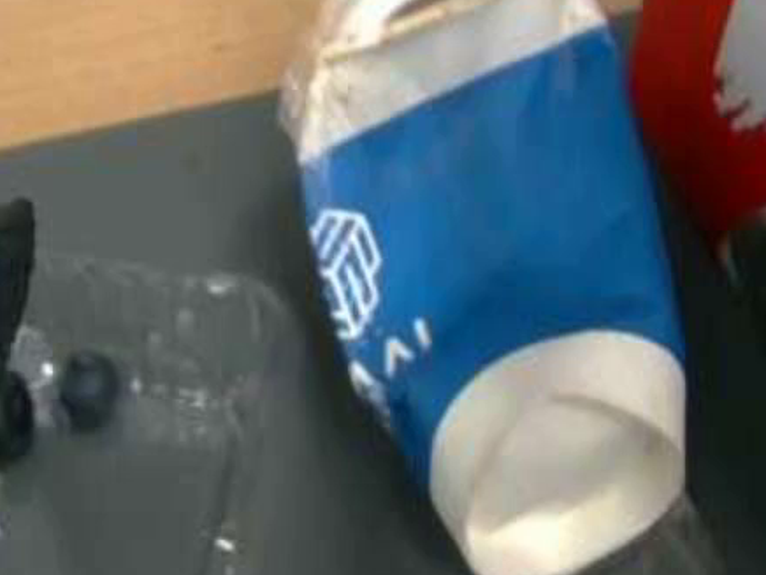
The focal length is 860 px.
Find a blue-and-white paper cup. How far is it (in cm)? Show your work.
Position in the image: (491, 259)
Endpoints: (321, 289), (656, 202)
Size in the image = sqrt((656 - 321)**2 + (289 - 202)**2) = 346 px
True size ~ 8.6 cm
Depth = focal length * true size / size in the image = 860 * 8.6 / 346 = 21.4 cm
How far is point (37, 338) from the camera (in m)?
0.260
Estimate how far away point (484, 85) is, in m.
0.233
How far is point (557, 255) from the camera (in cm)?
20.9
